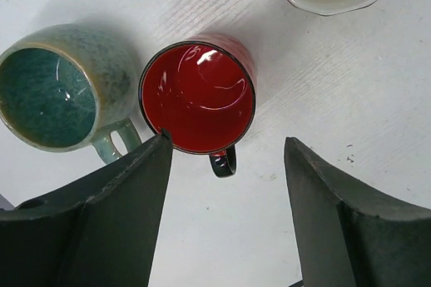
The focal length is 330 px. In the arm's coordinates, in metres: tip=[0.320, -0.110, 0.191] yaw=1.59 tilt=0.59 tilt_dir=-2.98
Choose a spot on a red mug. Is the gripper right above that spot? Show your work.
Red mug: pixel (196, 93)
Spot straight below the gripper: (250, 71)
Error right in the picture ≈ -0.051 m
Error up in the picture ≈ -0.024 m
Picture right, in the arm's axes = (cos(yaw), sin(yaw)) = (cos(1.59), sin(1.59)) = (-0.019, 1.000)
Picture up, in the arm's axes = (-sin(yaw), cos(yaw)) = (-1.000, -0.019)
Move = error right * picture right + error up * picture up = -0.051 * (-0.019, 1.000) + (-0.024) * (-1.000, -0.019) = (0.025, -0.051) m
New position = tip + move = (0.320, -0.110) + (0.025, -0.051) = (0.345, -0.161) m
Distance to move = sqrt(0.025^2 + (-0.051)^2) = 0.057 m
Lined up (within 0.02 m)? 0.057 >= 0.02, so no
